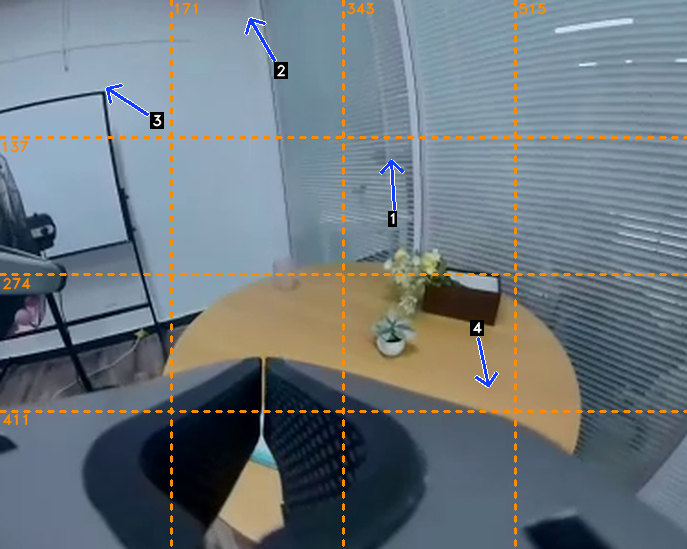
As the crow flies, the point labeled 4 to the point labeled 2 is 2474 mm.
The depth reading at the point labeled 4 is 592 mm.
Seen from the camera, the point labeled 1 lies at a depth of 1155 mm.
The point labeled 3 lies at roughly 1106 mm from the camera.
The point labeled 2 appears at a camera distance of 1449 mm.
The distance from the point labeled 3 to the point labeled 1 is 1853 mm.
